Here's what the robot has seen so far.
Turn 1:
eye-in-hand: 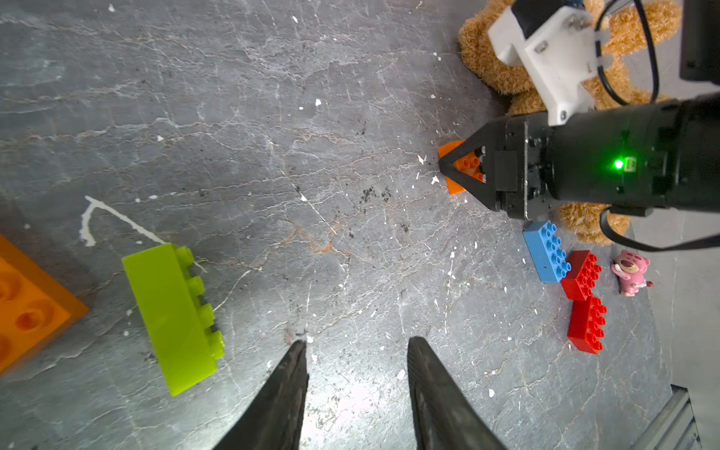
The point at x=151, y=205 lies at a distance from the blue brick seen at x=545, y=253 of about 0.379 m.
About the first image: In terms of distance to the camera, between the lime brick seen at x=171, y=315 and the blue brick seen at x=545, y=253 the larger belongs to the blue brick.
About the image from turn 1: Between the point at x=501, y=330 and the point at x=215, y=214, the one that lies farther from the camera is the point at x=501, y=330.
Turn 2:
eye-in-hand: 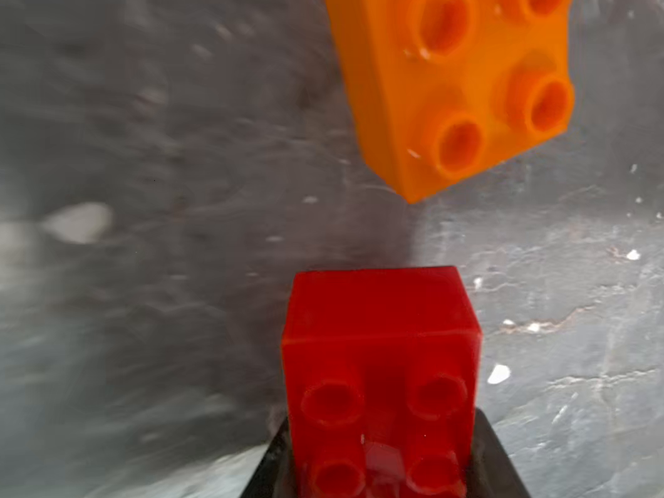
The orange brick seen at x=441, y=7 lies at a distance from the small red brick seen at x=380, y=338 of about 0.046 m.
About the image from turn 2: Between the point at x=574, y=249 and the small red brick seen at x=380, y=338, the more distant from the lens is the point at x=574, y=249.
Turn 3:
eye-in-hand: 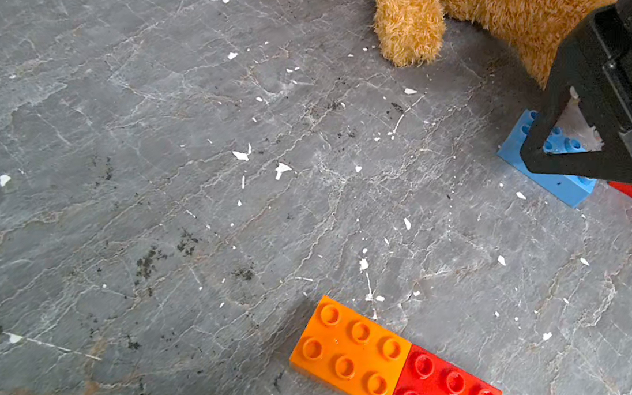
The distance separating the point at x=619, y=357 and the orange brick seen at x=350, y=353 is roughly 0.161 m.
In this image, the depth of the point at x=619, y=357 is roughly 0.189 m.
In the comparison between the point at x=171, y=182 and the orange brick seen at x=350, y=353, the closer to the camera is the orange brick seen at x=350, y=353.
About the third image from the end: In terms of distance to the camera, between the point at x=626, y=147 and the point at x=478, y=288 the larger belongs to the point at x=478, y=288.
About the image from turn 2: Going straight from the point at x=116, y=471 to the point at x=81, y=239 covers 0.048 m.
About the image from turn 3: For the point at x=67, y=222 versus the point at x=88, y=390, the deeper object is the point at x=67, y=222.
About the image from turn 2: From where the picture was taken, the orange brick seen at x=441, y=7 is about 0.048 m away.
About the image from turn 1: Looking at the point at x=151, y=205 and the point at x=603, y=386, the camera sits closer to the point at x=151, y=205.
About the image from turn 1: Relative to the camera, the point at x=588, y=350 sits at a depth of 0.316 m.
